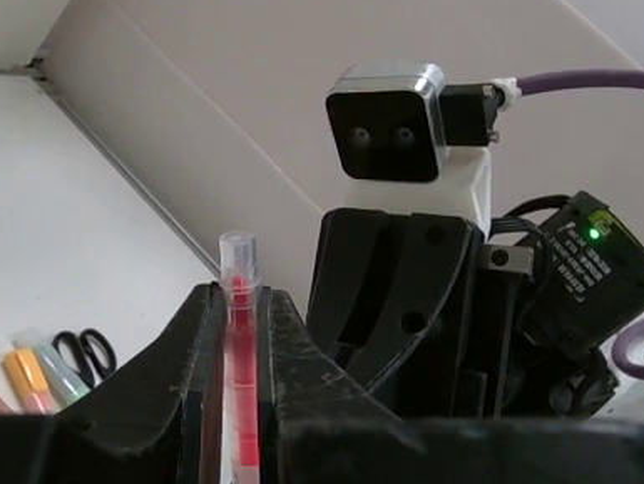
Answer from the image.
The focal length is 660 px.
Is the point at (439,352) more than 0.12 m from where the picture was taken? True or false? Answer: true
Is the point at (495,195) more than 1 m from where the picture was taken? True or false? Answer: false
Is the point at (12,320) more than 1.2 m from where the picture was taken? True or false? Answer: false
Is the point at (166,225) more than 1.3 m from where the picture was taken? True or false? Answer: false
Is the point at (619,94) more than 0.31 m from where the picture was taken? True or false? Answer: true
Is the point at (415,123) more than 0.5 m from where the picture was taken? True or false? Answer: false
